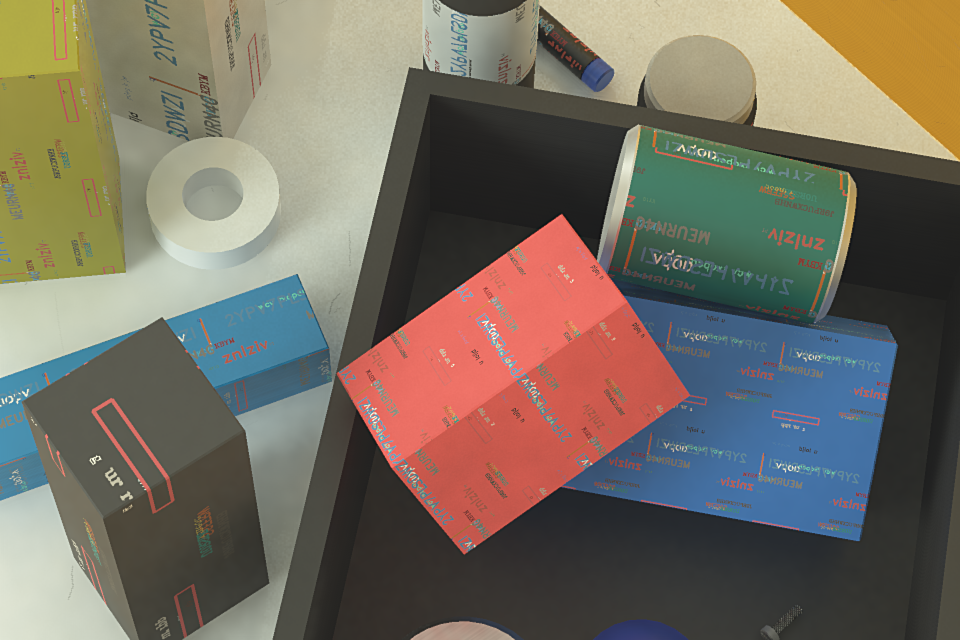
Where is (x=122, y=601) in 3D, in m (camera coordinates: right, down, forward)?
(-0.165, 0.130, 1.206)

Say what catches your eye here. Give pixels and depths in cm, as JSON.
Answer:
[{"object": "can", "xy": [727, 224], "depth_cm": 120.3}]

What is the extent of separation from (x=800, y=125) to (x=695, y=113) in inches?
5.14

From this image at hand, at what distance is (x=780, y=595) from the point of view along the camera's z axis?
1283 mm

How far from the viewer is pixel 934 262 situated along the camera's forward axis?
1.324 m

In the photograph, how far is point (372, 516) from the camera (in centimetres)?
129.8

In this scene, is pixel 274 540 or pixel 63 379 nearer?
pixel 63 379

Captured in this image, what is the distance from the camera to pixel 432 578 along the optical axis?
1.284 metres

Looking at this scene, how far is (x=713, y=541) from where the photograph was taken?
129.5cm

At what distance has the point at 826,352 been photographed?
122.5 centimetres

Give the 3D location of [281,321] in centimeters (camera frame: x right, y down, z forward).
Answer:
(-9.9, 0.1, 130.4)

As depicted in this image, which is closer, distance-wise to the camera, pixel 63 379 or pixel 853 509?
pixel 63 379

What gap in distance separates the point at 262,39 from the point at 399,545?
0.286 metres

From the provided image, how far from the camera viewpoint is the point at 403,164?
1.253 m

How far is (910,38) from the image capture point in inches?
68.65

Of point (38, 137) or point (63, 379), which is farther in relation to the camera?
point (38, 137)

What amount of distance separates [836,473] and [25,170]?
41.4cm

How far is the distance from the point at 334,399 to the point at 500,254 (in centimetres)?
19.8
